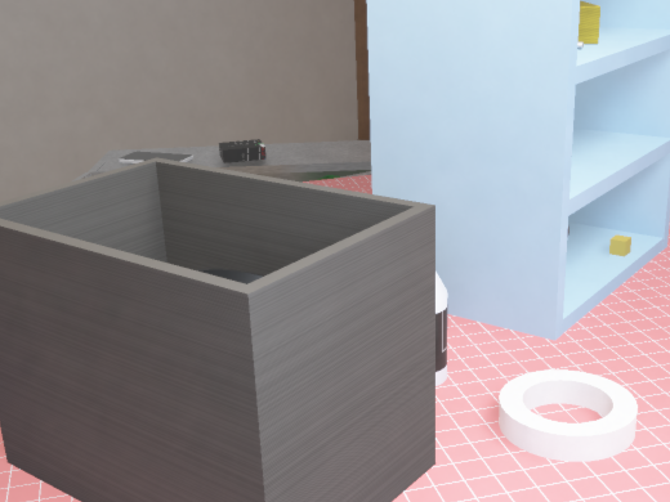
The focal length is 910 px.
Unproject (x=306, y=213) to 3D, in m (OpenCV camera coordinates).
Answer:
(-0.023, -0.030, 0.730)

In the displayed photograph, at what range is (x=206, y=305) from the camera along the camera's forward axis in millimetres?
542

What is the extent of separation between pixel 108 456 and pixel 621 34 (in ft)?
2.51

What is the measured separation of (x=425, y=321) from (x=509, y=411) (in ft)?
0.46

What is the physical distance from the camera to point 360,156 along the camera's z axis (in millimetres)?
1835

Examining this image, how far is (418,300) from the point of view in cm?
66.9

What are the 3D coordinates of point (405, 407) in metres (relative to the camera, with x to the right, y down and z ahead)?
(0.053, 0.118, 0.681)

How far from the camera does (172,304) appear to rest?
0.56 m

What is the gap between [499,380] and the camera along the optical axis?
0.87 metres

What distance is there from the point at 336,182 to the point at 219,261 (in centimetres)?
77.0

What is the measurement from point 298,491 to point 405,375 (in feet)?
0.43

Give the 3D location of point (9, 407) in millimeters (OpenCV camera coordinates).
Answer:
(-263, 127, 734)

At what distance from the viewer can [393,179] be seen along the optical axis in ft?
3.32

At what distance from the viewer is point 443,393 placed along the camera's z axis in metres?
0.85

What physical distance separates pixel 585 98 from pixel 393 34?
35.2 centimetres

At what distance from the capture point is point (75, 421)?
0.68 metres

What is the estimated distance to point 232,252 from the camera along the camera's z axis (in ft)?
2.62
